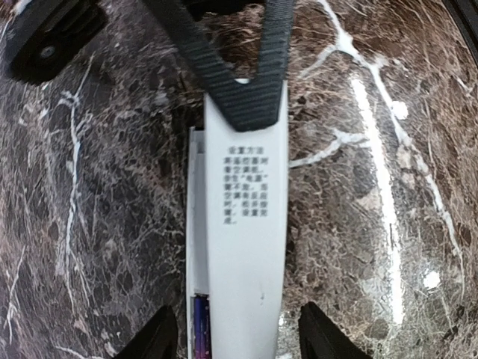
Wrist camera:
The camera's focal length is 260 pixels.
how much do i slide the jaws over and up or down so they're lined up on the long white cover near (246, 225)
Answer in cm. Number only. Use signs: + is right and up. 0.2, 3.7
